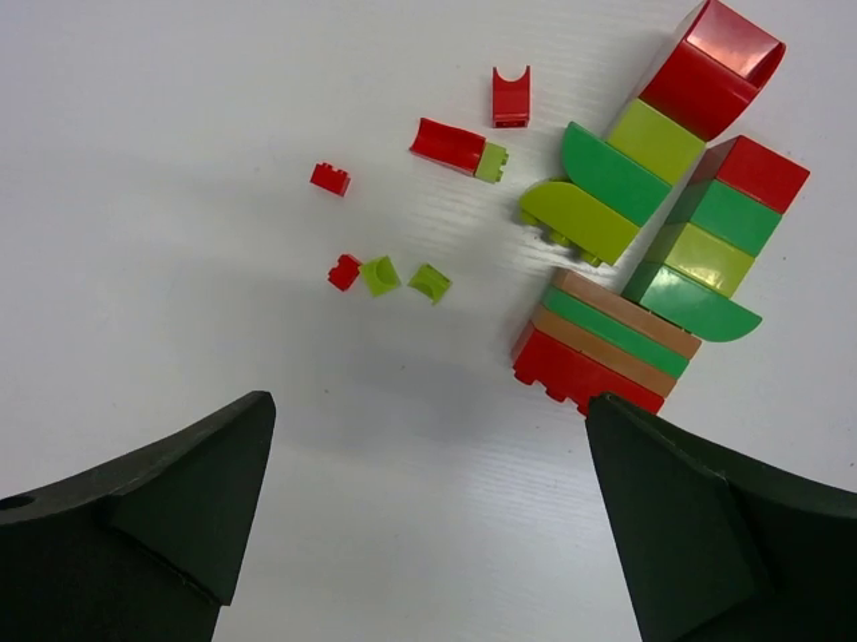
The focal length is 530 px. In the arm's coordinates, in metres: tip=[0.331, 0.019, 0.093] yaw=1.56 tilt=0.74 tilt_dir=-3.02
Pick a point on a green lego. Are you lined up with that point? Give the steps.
Green lego: at (713, 206)
Where the gripper would land if lowered straight down: (456, 343)
Offset right in the picture ~ 0.105 m
Offset up in the picture ~ 0.061 m
Picture right, in the arm's axes = (cos(yaw), sin(yaw)) = (cos(1.56), sin(1.56)) = (0.011, 1.000)
Picture up, in the arm's axes = (-sin(yaw), cos(yaw)) = (-1.000, 0.011)
Move = offset right * picture right + offset up * picture up = 0.105 * (0.011, 1.000) + 0.061 * (-1.000, 0.011) = (-0.060, 0.106) m
New position = tip + move = (0.331, 0.019) + (-0.060, 0.106) = (0.271, 0.125) m
Length of the move = sqrt((-0.060)**2 + 0.106**2) = 0.122 m
Lined up (within 0.02 m)? 0.122 >= 0.02, so no
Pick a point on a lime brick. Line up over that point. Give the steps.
Lime brick: at (644, 134)
Where the gripper would land if lowered straight down: (456, 343)
Offset right in the picture ~ 0.075 m
Offset up in the picture ~ 0.088 m
Picture right, in the arm's axes = (cos(yaw), sin(yaw)) = (cos(1.56), sin(1.56)) = (0.011, 1.000)
Picture up, in the arm's axes = (-sin(yaw), cos(yaw)) = (-1.000, 0.011)
Move = offset right * picture right + offset up * picture up = 0.075 * (0.011, 1.000) + 0.088 * (-1.000, 0.011) = (-0.087, 0.076) m
New position = tip + move = (0.331, 0.019) + (-0.087, 0.076) = (0.244, 0.095) m
Length of the move = sqrt((-0.087)**2 + 0.076**2) = 0.116 m
Lined up before the move (within 0.02 m)? 0.116 >= 0.02, so no
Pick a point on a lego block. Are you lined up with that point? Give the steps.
Lego block: at (698, 308)
Where the gripper would land if lowered straight down: (456, 343)
Offset right in the picture ~ 0.102 m
Offset up in the picture ~ 0.020 m
Picture right, in the arm's axes = (cos(yaw), sin(yaw)) = (cos(1.56), sin(1.56)) = (0.011, 1.000)
Picture up, in the arm's axes = (-sin(yaw), cos(yaw)) = (-1.000, 0.011)
Move = offset right * picture right + offset up * picture up = 0.102 * (0.011, 1.000) + 0.020 * (-1.000, 0.011) = (-0.019, 0.102) m
New position = tip + move = (0.331, 0.019) + (-0.019, 0.102) = (0.312, 0.121) m
Length of the move = sqrt((-0.019)**2 + 0.102**2) = 0.104 m
Lined up (within 0.02 m)? 0.104 >= 0.02, so no
